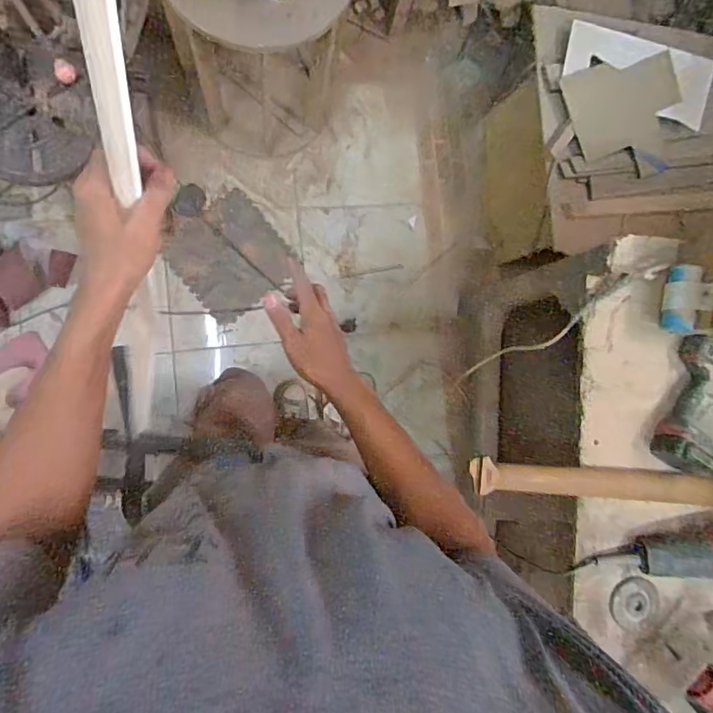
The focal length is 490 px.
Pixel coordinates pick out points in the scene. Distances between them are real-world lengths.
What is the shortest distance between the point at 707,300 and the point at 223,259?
1119 mm

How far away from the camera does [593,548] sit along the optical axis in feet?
2.575

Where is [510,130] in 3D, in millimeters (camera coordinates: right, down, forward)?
(454, -668, 1431)

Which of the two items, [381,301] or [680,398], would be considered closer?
[680,398]

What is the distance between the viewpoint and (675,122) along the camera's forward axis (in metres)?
1.230

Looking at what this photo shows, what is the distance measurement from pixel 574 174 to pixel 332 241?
2.155 feet

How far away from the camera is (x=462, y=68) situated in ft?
4.619

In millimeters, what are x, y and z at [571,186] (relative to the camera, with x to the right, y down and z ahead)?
(521, -411, 1174)

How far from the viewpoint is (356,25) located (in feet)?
4.961

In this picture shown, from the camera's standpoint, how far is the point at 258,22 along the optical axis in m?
1.016

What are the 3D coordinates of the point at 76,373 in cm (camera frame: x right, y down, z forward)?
(-23.7, 1.4, 41.1)

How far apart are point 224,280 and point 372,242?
452 millimetres

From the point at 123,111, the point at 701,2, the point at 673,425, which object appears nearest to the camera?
the point at 123,111

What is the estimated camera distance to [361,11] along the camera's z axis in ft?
4.879

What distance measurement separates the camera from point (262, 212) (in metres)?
1.404

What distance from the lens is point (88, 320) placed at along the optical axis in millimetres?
410

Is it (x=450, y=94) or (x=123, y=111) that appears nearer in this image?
(x=123, y=111)

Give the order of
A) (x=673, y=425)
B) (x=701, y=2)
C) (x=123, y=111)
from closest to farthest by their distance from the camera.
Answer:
1. (x=123, y=111)
2. (x=673, y=425)
3. (x=701, y=2)

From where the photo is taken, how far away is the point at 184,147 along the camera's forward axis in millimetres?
1370

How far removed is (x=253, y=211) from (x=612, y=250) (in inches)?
37.49

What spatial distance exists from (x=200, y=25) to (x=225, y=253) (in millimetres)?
537

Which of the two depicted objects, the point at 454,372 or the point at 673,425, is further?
the point at 454,372

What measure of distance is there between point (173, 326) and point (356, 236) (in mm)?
594
